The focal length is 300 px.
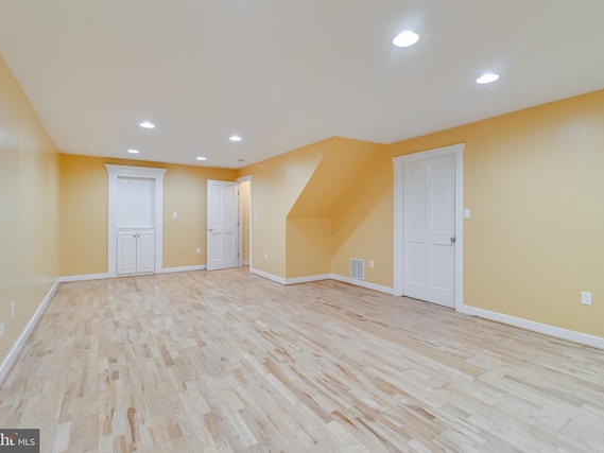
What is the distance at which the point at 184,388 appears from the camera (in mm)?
2155

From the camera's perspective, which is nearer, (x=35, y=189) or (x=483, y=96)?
(x=483, y=96)

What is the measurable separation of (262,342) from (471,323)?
2.37m

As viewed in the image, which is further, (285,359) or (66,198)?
(66,198)

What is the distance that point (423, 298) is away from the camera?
171 inches

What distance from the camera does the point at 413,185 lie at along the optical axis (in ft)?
14.4

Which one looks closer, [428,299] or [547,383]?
[547,383]

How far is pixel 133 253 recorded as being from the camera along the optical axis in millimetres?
6203

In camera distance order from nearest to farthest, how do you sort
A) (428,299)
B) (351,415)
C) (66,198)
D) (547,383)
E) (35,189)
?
1. (351,415)
2. (547,383)
3. (35,189)
4. (428,299)
5. (66,198)

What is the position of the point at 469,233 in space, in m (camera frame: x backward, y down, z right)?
(-3.72, 0.09, 2.08)

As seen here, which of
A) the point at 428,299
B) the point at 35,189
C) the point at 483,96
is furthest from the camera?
the point at 428,299

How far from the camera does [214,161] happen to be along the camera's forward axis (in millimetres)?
6265

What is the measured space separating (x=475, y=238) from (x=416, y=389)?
2261 mm

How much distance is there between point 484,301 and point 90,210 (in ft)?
21.9

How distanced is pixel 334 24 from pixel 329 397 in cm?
238

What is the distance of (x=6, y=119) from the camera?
7.87 feet

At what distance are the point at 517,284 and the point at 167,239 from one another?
6.22 metres

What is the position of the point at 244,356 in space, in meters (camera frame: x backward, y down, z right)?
(-2.65, 1.14, -0.50)

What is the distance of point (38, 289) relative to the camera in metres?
3.66

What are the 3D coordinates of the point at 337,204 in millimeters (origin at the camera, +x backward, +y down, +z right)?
(-5676, -419, 658)

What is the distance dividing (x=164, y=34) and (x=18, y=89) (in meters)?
1.78

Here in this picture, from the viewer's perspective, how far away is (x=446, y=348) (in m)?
2.79

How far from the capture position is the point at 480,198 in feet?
11.9
